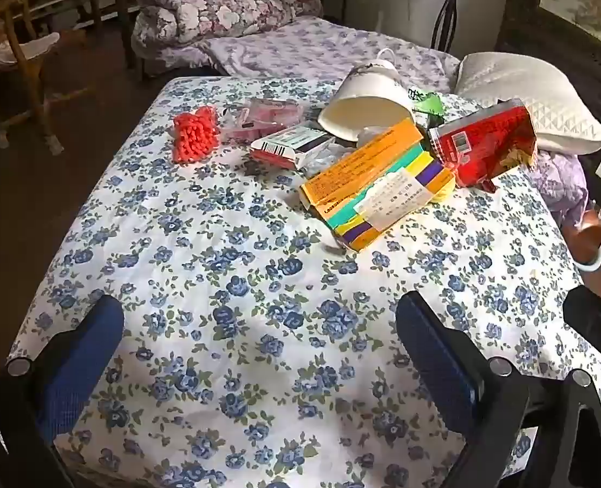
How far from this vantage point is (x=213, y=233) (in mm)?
252

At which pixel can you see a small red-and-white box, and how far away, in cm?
(288, 146), 25.6 cm

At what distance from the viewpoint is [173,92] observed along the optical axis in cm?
39.1

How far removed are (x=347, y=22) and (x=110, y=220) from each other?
186.0 centimetres

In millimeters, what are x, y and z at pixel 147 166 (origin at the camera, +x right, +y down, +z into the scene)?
(-150, -74, 297)

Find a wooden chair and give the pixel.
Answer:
(12,73)

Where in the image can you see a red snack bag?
[485,146]

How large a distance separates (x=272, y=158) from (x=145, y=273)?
0.440 feet

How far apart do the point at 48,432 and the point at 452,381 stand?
102 mm

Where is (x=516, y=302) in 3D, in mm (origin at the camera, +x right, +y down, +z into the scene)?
(176, 52, 228)

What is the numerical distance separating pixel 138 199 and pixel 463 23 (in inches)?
59.18

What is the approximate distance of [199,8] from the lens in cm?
94.8

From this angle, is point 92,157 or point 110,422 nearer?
point 110,422

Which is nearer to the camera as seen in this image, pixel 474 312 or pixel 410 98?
pixel 474 312

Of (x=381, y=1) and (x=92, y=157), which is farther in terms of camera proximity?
(x=381, y=1)

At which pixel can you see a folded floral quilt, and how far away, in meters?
[223,2], 1.006 meters

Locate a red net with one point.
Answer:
(196, 135)

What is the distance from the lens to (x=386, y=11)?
1.30 meters

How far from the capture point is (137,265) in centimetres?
22.7

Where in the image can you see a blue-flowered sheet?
[250,316]

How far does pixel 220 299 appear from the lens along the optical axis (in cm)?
21.9

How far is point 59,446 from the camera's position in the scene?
0.14 metres

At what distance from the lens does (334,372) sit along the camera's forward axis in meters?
0.19
